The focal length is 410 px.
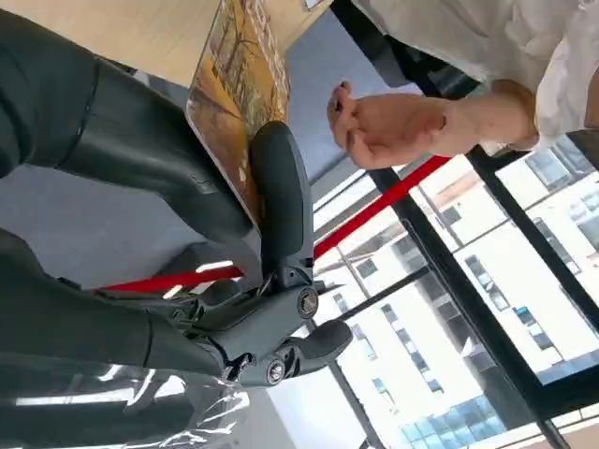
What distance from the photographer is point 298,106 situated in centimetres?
240.0

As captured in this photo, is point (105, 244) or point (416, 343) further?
point (416, 343)

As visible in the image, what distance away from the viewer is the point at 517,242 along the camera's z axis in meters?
3.15

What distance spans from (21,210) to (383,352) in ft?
10.01

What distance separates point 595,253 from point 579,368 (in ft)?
2.67

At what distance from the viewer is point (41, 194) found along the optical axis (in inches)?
69.31

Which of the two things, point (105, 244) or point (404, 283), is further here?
point (404, 283)

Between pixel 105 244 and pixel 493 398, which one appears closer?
pixel 105 244

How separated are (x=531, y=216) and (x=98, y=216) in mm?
3010

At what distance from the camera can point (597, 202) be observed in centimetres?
295.9

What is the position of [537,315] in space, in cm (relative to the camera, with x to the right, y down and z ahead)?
(175.1, 67.4, 305.5)

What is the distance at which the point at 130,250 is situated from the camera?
2.82 metres

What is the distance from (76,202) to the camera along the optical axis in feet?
6.42

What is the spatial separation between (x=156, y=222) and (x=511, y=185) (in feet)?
8.71

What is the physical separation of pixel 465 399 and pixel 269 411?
1.65m

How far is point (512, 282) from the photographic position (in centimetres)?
314.1

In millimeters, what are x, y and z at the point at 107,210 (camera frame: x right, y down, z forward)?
(-1060, -80, 2171)

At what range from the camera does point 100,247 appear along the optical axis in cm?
252.9

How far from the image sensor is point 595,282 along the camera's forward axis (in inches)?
116.01

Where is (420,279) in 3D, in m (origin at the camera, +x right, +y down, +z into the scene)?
(1.044, 0.476, 3.567)

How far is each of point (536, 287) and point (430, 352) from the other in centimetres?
100.4
